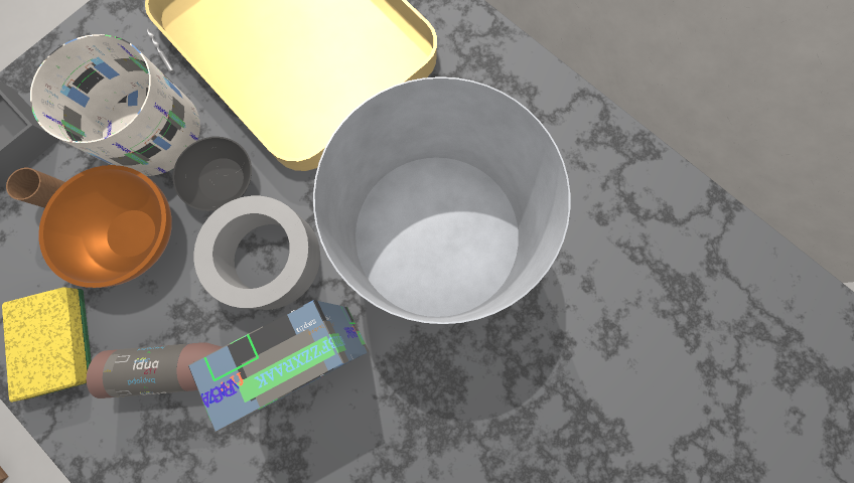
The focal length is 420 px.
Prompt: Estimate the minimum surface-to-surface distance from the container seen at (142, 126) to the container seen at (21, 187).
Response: About 2 inches.

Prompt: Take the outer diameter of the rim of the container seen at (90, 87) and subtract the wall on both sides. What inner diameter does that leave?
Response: About 4 inches.

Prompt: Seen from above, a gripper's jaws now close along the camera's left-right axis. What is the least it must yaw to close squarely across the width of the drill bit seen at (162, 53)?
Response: About 33 degrees.

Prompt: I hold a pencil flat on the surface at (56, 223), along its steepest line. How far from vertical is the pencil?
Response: About 19 degrees.

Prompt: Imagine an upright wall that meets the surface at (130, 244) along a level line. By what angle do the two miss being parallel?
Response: About 90 degrees.

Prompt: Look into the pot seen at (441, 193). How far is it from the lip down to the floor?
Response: About 6 inches.

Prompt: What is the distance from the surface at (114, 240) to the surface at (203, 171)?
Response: About 5 inches.

